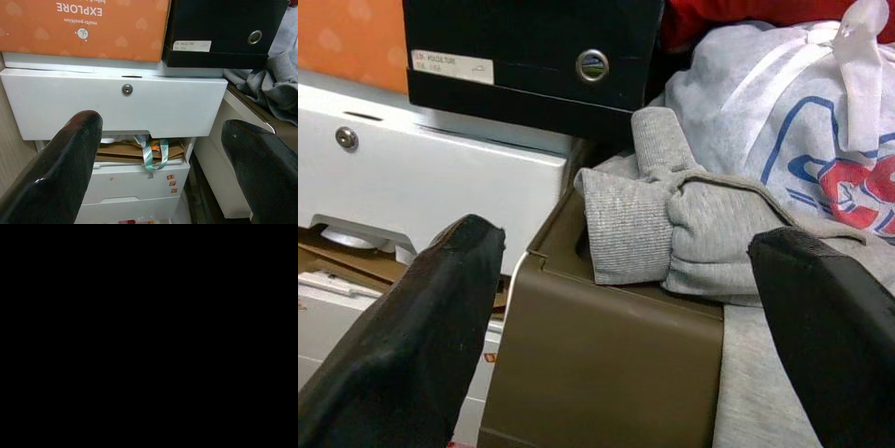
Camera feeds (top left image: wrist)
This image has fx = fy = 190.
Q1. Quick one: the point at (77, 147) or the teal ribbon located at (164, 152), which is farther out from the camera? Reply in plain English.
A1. Depth comparison of the teal ribbon located at (164, 152) and the point at (77, 147): the farther is the teal ribbon located at (164, 152).

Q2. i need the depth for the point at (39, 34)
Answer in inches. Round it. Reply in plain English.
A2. Along the camera's viewing axis, the point at (39, 34) is 12 inches out.

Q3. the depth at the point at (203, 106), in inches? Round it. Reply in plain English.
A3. The camera is separated from the point at (203, 106) by 16 inches.

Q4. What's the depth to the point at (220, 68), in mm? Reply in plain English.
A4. Along the camera's viewing axis, the point at (220, 68) is 380 millimeters out.

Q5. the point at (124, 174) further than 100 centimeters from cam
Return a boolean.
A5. false

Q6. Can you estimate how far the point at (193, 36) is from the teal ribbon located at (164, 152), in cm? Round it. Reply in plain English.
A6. Between the teal ribbon located at (164, 152) and the point at (193, 36), the distance is 30 centimeters.

